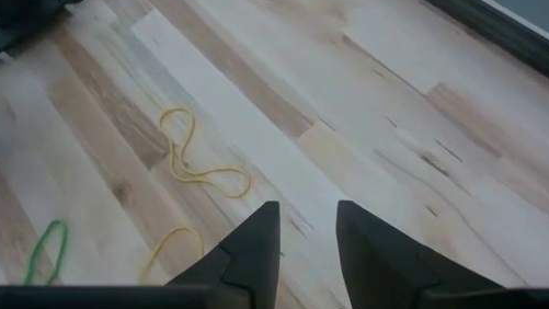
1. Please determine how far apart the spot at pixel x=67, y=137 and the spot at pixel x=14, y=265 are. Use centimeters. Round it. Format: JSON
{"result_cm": 15}
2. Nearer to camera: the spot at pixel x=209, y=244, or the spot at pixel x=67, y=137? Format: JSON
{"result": "spot at pixel x=209, y=244"}
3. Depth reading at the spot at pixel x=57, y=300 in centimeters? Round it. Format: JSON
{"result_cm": 4}
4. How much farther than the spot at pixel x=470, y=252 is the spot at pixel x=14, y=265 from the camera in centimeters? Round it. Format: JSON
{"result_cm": 6}
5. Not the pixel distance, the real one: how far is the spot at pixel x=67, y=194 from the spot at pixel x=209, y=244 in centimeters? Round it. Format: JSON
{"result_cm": 17}
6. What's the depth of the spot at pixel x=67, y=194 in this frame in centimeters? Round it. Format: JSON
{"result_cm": 38}
